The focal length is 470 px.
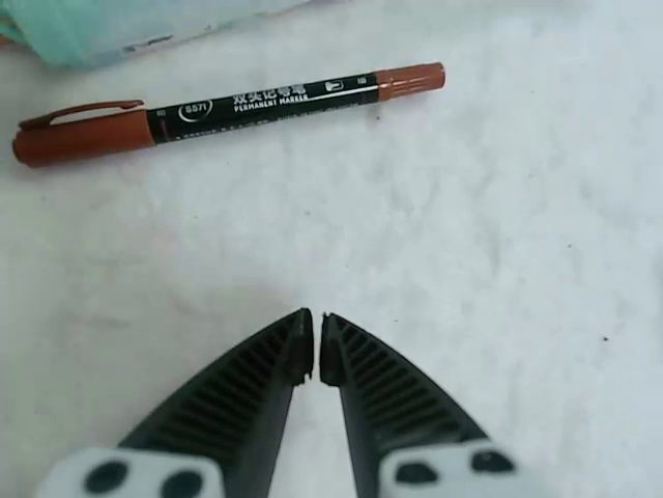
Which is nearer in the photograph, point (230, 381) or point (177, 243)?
point (230, 381)

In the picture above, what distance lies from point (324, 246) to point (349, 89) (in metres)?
0.065

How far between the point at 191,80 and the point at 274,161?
44mm

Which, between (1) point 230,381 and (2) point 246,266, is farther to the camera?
(2) point 246,266

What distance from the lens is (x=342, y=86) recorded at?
7.48 inches

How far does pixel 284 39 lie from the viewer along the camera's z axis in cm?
19.6

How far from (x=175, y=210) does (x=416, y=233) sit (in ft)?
0.335

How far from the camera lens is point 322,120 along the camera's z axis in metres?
0.204

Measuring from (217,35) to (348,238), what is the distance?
9.8 centimetres

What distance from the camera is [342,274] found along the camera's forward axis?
19.7cm

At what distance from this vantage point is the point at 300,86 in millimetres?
185

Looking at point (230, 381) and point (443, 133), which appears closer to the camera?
point (230, 381)

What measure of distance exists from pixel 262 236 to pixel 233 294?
26 mm

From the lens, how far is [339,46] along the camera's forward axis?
201mm

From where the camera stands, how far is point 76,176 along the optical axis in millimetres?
178

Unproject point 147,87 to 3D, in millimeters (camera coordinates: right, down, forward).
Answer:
(-76, -62, 181)

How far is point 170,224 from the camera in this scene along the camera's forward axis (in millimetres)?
182

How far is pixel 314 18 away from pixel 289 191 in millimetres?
75

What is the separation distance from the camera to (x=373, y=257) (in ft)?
0.661

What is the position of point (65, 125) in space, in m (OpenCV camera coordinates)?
(-0.098, -0.044, 0.165)

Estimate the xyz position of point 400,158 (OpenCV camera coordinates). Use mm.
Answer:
(26, -41, 211)
